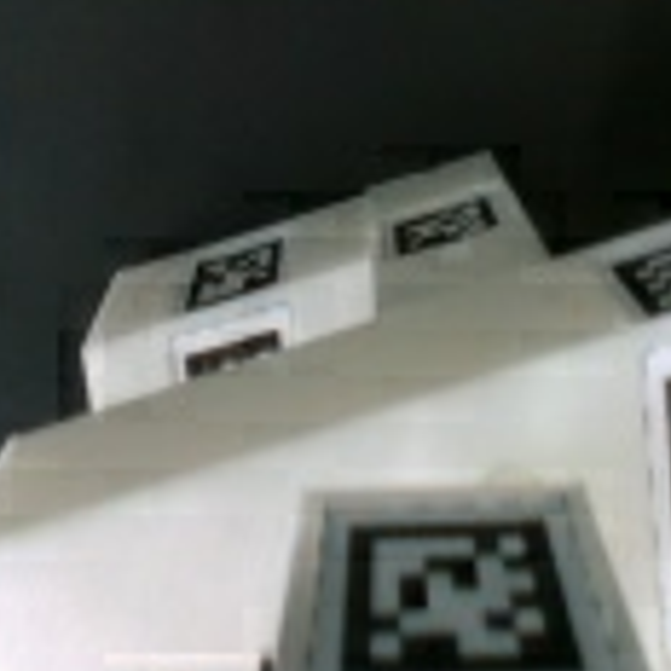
[request] How far back from the lens is the surface at (101,274) (centimetres)? Roughly is fine. Tell me briefly.
[reply] Approximately 22 cm.
[request] distance from camera to the surface at (286,454) (centimetres)? Roughly is fine. Tell me briefly.
[reply] 12 cm.
[request] I need the actual distance from the surface at (349,95) to the surface at (101,274), not the on-screen one. Answer in centimetres. Roughly is fine. Answer in a sentence.
[reply] It's about 6 cm.
[request] checking depth order, the surface at (425,367) or the surface at (644,72) nearer the camera? Answer in a sentence.
[reply] I'd say the surface at (425,367).
